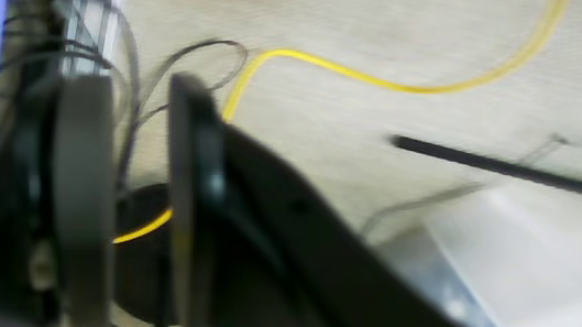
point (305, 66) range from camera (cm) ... 77.4
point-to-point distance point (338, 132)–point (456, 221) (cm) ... 19.5
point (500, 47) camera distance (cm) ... 79.6
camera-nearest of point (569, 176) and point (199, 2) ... point (199, 2)
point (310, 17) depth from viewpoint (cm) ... 75.5
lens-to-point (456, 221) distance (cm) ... 86.1
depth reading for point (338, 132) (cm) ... 80.7
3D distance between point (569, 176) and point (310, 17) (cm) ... 38.2
